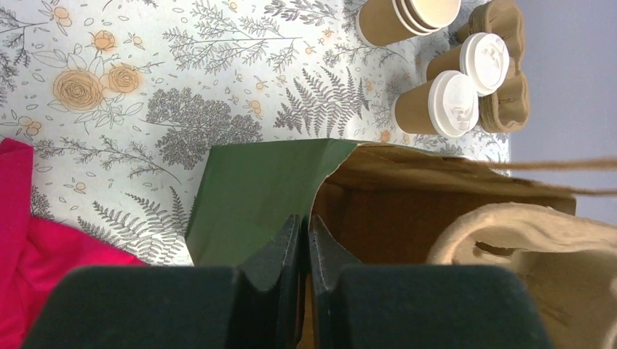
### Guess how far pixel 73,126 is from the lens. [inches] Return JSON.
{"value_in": 11.7}

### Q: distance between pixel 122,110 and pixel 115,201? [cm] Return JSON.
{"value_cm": 9.3}

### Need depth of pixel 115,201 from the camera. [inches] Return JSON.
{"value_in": 12.5}

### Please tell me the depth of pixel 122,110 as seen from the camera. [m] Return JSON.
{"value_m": 0.317}

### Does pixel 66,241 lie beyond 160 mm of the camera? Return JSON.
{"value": true}

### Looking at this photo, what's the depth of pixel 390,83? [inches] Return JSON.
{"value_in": 19.2}

